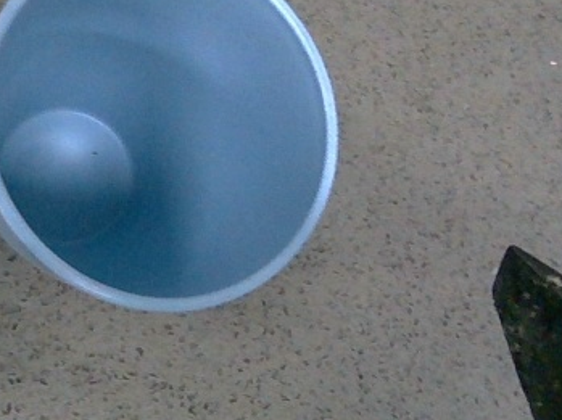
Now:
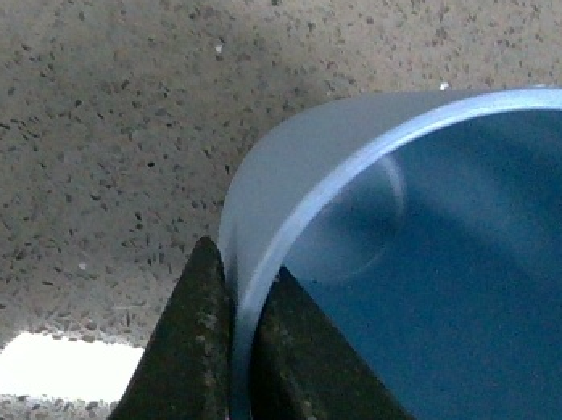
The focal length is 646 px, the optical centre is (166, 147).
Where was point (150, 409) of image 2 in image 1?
on the gripper
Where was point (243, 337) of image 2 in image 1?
on the gripper
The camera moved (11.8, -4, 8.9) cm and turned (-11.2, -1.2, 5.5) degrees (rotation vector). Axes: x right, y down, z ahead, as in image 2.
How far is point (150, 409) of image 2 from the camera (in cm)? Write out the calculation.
Same point in image 1: it moves with the camera, so can't triangulate
Depth ≈ 6.6 cm
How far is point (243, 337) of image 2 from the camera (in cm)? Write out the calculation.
Same point in image 1: it moves with the camera, so can't triangulate
Depth ≈ 7.9 cm
